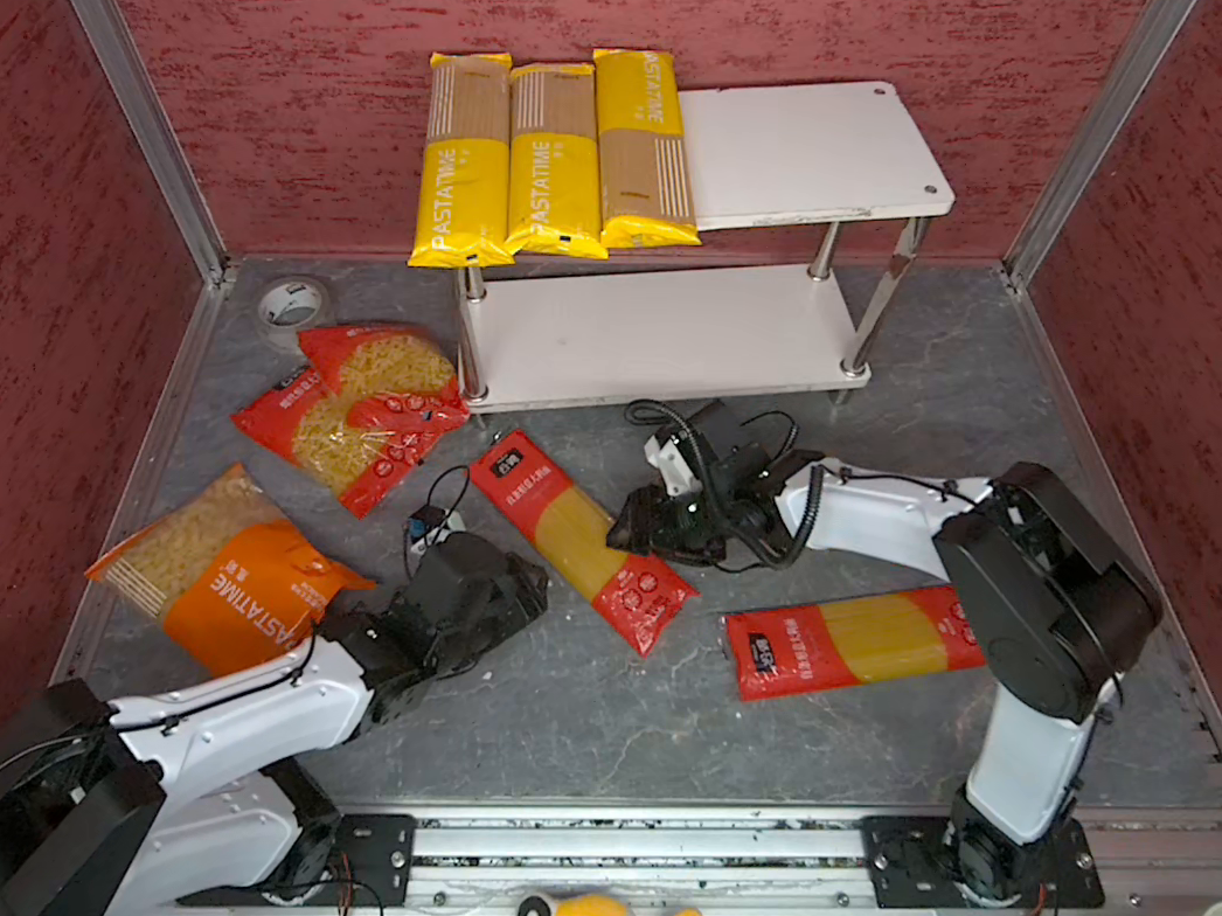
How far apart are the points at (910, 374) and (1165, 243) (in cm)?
31.8
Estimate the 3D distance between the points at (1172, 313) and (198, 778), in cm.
106.5
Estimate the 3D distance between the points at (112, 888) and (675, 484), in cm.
56.0
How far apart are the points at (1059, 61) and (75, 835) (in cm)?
117.4
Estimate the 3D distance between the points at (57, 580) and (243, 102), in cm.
59.5
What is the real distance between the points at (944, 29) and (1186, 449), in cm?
54.2
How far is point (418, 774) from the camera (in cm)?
80.6
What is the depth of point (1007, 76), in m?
1.035
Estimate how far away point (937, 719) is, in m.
0.840
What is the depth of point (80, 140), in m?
0.949
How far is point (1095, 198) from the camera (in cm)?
110.9
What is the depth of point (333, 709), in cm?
57.7
